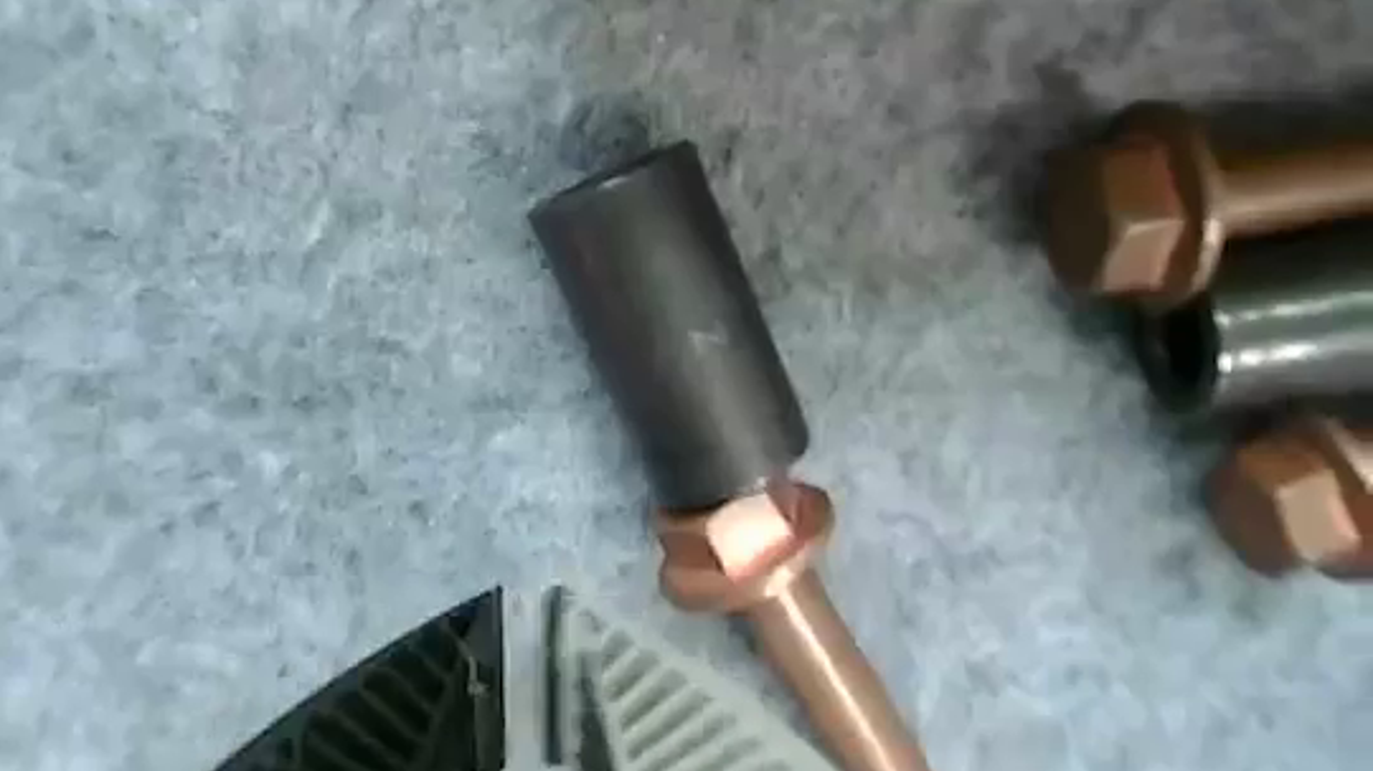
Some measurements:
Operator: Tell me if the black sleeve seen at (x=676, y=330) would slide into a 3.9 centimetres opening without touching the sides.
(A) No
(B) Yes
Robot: B
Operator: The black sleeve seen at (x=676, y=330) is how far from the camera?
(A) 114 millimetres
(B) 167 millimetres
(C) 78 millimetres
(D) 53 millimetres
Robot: A
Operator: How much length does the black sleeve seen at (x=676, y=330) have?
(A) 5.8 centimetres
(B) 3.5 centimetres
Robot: B
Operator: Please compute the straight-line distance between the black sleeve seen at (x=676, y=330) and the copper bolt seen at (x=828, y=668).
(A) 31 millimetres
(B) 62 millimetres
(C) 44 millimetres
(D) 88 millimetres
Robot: C
